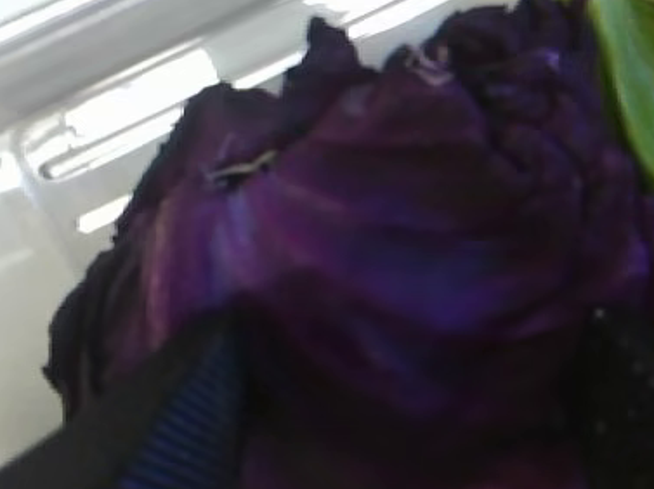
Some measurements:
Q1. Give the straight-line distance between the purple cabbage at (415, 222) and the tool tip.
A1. around 0.9 in

